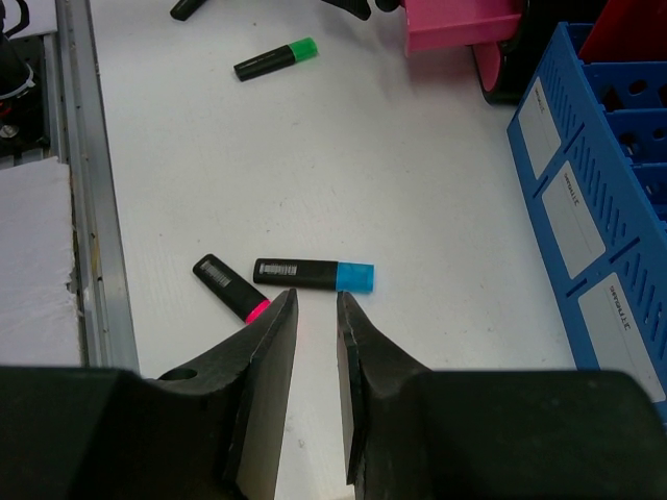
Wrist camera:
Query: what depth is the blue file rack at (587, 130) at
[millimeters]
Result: 307 millimeters
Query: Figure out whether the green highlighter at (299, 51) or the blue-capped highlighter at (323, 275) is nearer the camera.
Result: the blue-capped highlighter
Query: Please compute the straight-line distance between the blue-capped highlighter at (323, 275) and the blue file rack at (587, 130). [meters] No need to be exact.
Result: 0.24 meters
